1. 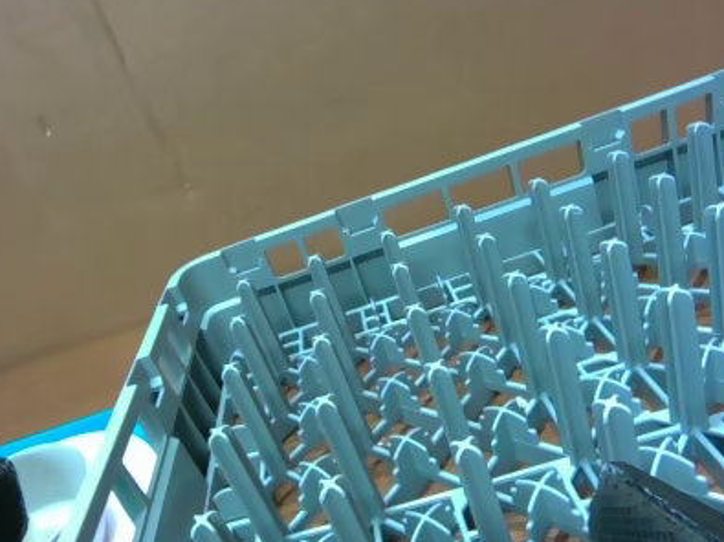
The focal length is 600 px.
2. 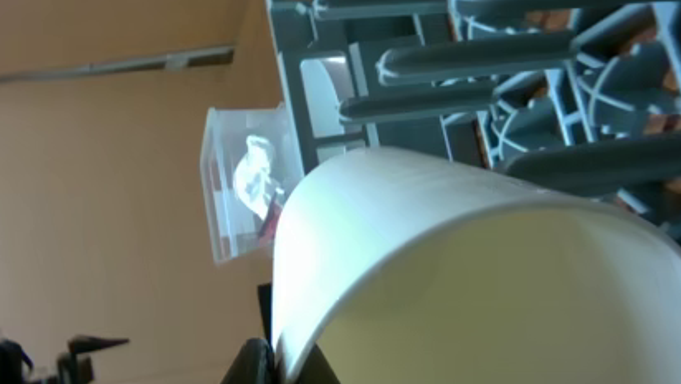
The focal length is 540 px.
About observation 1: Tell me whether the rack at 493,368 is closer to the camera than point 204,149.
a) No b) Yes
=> b
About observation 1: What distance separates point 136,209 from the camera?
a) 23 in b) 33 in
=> a
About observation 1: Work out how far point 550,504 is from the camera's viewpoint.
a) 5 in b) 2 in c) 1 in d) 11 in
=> d
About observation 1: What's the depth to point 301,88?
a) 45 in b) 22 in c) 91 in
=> b
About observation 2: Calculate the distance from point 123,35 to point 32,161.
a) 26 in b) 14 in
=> b
